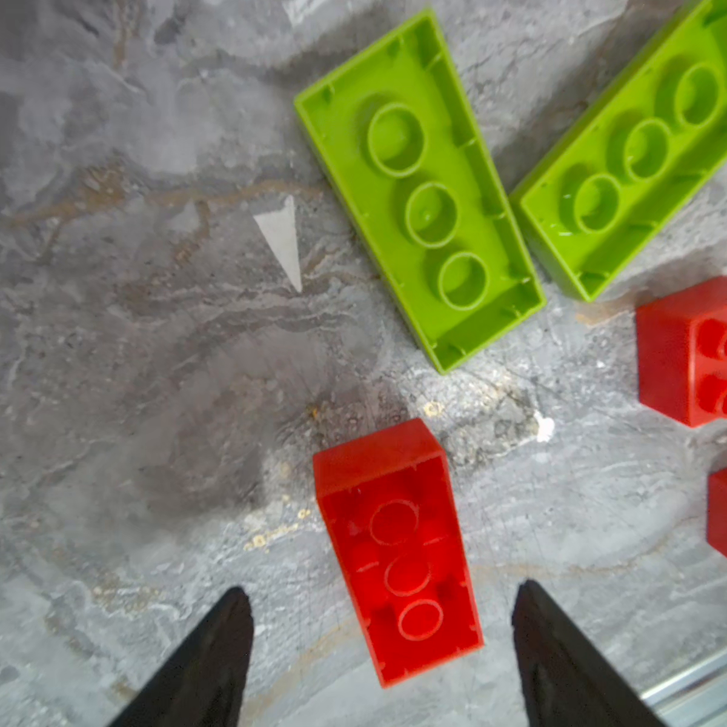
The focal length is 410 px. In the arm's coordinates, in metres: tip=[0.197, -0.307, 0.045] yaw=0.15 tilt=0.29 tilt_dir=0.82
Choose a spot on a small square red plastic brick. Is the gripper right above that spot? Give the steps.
Small square red plastic brick: at (714, 334)
Spot straight below the gripper: (374, 570)
Error right in the picture ~ 0.091 m
Error up in the picture ~ 0.053 m
Picture right, in the arm's axes = (cos(yaw), sin(yaw)) = (cos(0.15), sin(0.15)) = (0.989, 0.149)
Picture up, in the arm's axes = (-sin(yaw), cos(yaw)) = (-0.149, 0.989)
Move = error right * picture right + error up * picture up = 0.091 * (0.989, 0.149) + 0.053 * (-0.149, 0.989) = (0.082, 0.066) m
Goal = tip + move = (0.197, -0.307) + (0.082, 0.066) = (0.279, -0.241) m
Distance to move = sqrt(0.082**2 + 0.066**2) = 0.105 m
Lined up (within 0.02 m)? 0.105 >= 0.02, so no
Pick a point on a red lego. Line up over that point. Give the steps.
Red lego: at (378, 475)
Spot straight below the gripper: (374, 570)
Error right in the picture ~ 0.002 m
Error up in the picture ~ 0.024 m
Picture right, in the arm's axes = (cos(yaw), sin(yaw)) = (cos(0.15), sin(0.15)) = (0.989, 0.149)
Picture up, in the arm's axes = (-sin(yaw), cos(yaw)) = (-0.149, 0.989)
Move = error right * picture right + error up * picture up = 0.002 * (0.989, 0.149) + 0.024 * (-0.149, 0.989) = (-0.002, 0.024) m
Goal = tip + move = (0.197, -0.307) + (-0.002, 0.024) = (0.195, -0.283) m
Distance to move = sqrt((-0.002)**2 + 0.024**2) = 0.024 m
Lined up before the move (within 0.02 m)? 0.024 >= 0.02, so no
